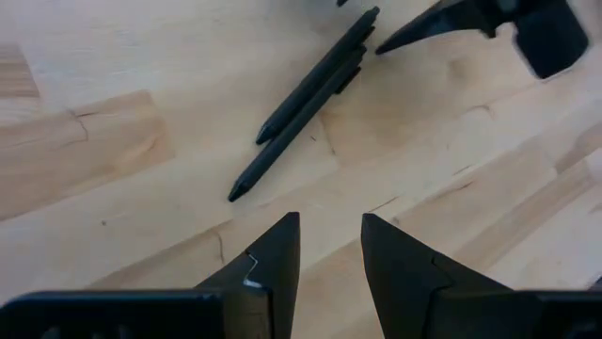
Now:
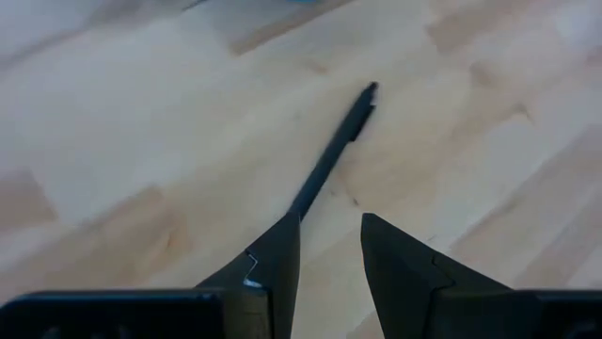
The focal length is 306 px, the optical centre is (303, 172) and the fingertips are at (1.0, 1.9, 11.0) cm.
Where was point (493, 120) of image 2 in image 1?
[461, 110]
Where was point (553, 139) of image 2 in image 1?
[508, 138]
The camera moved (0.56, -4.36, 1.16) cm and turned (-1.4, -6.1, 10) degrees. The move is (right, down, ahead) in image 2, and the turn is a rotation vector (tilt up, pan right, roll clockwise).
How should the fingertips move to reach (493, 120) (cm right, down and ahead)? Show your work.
In image 1: (461, 110)
Lens distortion: small
Without the rotation = (461, 110) rotated by (1.4, 6.1, -10) degrees = (491, 67)
Disparity in y = 67 − 120 = -53 px
Pixels from centre = 67 − 172 = -105 px
Depth = (focal length × move down − pixels from centre × move ahead) / disparity = (306 × (-4.36) − (-105) × 1.16) / (-53) = (-1334.16 − (-121.8)) / (-53) = -1212.36 / (-53) = 22.9 cm
Right of the camera = (x − centre x) × depth / focal length = (493 − 303) × 22.9 / 306 = 14.2 cm
Down from the camera = (y − centre y) × depth / focal length = (120 − 172) × 22.9 / 306 = -3.9 cm
Offset = (right, down, depth) − fingertips = (14.2, -3.9, 22.9) − (1.0, 1.9, 11.0) = (13.2, -5.8, 11.9) cm
Between the fingers? no
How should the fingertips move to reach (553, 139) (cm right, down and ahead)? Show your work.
In image 1: (508, 138)
Lens distortion: small
Without the rotation = (508, 138) rotated by (1.4, 6.1, -10) degrees = (549, 86)
Disparity in y = 86 − 139 = -53 px
Pixels from centre = 86 − 172 = -86 px
Depth = (focal length × move down − pixels from centre × move ahead) / disparity = (306 × (-4.36) − (-86) × 1.16) / (-53) = (-1334.16 − (-99.76)) / (-53) = -1234.4 / (-53) = 23.3 cm
Right of the camera ≈ 19.4 cm
Down from the camera ≈ -2.5 cm
Offset = (right, down, depth) − fingertips = (19.4, -2.5, 23.3) − (1.0, 1.9, 11.0) = (18.4, -4.4, 12.3) cm
Between the fingers? no
